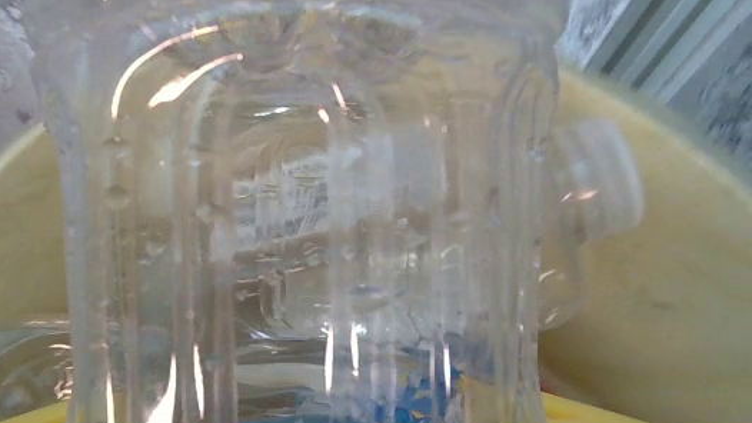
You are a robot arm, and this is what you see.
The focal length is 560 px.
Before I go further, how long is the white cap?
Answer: 0.038 m.
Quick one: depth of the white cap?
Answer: 0.178 m.
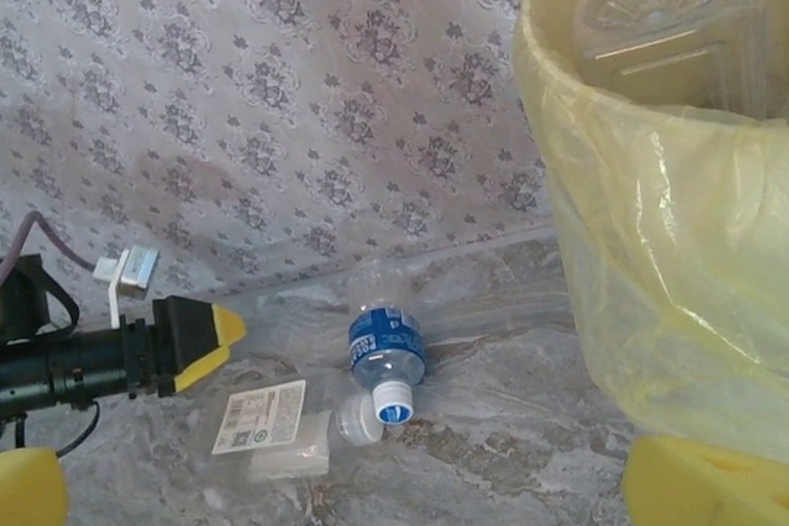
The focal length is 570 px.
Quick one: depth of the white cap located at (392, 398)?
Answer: 0.447 m.
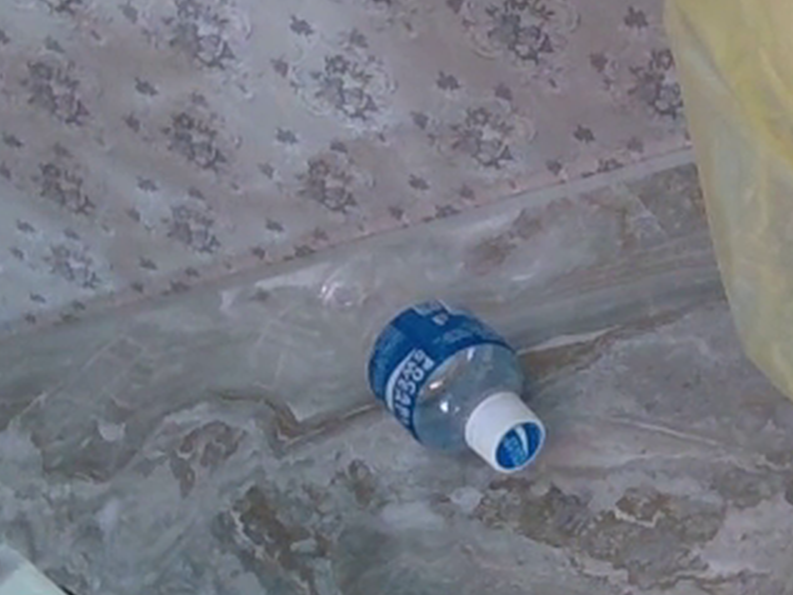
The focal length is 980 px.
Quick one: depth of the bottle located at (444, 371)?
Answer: 0.453 m.
